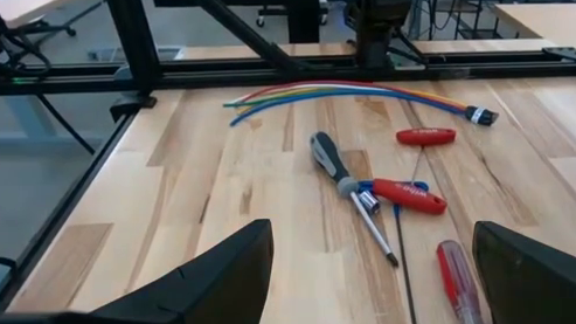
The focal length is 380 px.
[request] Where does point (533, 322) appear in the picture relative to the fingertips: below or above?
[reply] Below
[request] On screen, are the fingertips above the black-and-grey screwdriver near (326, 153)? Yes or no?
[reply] No
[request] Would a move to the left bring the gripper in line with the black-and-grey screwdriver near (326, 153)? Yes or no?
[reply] Yes
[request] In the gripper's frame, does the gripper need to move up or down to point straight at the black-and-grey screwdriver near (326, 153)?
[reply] down
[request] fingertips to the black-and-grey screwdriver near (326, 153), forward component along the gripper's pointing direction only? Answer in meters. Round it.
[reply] 0.32
